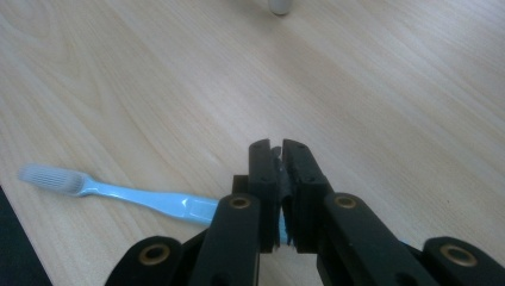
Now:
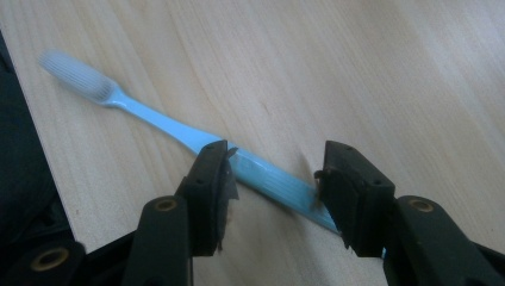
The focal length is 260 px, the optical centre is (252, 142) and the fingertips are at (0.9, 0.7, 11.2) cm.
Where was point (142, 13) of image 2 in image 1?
[99, 111]
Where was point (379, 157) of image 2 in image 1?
[331, 170]
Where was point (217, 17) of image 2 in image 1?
[160, 95]
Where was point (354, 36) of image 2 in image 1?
[276, 74]
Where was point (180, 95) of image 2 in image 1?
[143, 167]
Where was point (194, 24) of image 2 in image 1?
[143, 106]
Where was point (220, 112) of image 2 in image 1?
[180, 171]
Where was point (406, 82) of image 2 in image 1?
[333, 99]
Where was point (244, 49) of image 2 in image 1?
[188, 113]
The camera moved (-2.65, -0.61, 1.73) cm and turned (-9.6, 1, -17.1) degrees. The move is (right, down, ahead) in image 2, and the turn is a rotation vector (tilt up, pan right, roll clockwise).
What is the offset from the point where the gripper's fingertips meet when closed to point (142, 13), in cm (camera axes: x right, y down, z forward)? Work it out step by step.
Same point in image 1: (99, 111)
Lens distortion: small
Without the rotation = (99, 111) rotated by (9.6, -1, 17.1) degrees = (109, 18)
Parallax in x = 109 − 142 = -33 px
Pixels from centre = 109 − 252 = -143 px
Depth = (focal length × move right − pixels from centre × move ahead) ÷ parallax = (260 × (-2.65) − (-143) × 1.73) ÷ (-33) = (-689 − (-247.39)) ÷ (-33) = -441.61 ÷ (-33) = 13.4 cm
Right of the camera = (x − centre x) × depth ÷ focal length = (142 − 252) × 13.4 ÷ 260 = -5.7 cm
Down from the camera = (y − centre y) × depth ÷ focal length = (13 − 142) × 13.4 ÷ 260 = -6.6 cm
From the fingertips = (right, down, depth) − fingertips = (-5.7, -6.6, 13.4) − (0.9, 0.7, 11.2) = (-6.6, -7.3, 2.2) cm
Between the fingers? no
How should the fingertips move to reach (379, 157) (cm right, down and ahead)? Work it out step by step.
Same point in image 1: (331, 170)
Lens distortion: small
Without the rotation = (331, 170) rotated by (9.6, -1, 17.1) degrees = (320, 148)
Parallax in x = 320 − 379 = -59 px
Pixels from centre = 320 − 252 = 68 px
Depth = (focal length × move right − pixels from centre × move ahead) ÷ parallax = (260 × (-2.65) − 68 × 1.73) ÷ (-59) = (-689 − 117.64) ÷ (-59) = -806.64 ÷ (-59) = 13.7 cm
Right of the camera = (x − centre x) × depth ÷ focal length = (379 − 252) × 13.7 ÷ 260 = 6.7 cm
Down from the camera = (y − centre y) × depth ÷ focal length = (157 − 142) × 13.7 ÷ 260 = 0.8 cm
From the fingertips = (right, down, depth) − fingertips = (6.7, 0.8, 13.7) − (0.9, 0.7, 11.2) = (5.8, 0.1, 2.5) cm
Between the fingers? no
